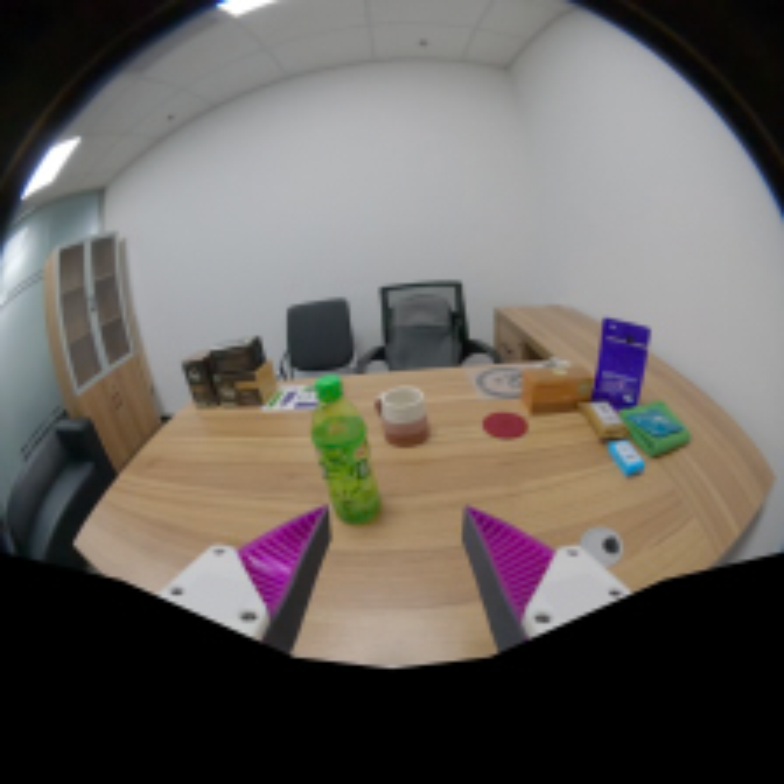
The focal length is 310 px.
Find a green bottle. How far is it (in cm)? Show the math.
Pixel: (344, 463)
Opposite edges: (319, 455), (367, 445)
Size in the image = √((367 - 319)² + (455 - 445)²) = 49 px
True size ≈ 5.6 cm
Distance from the camera = focal length · true size / size in the image = 310 · 5.6 / 49 = 35.4 cm
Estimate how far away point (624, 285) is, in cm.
92.2
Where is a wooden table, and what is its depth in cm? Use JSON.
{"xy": [211, 502], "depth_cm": 42.6}
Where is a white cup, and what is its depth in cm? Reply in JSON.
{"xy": [404, 414], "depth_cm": 50.6}
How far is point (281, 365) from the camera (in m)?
1.692
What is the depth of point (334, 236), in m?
1.670
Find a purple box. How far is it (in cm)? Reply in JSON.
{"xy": [621, 358], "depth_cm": 50.5}
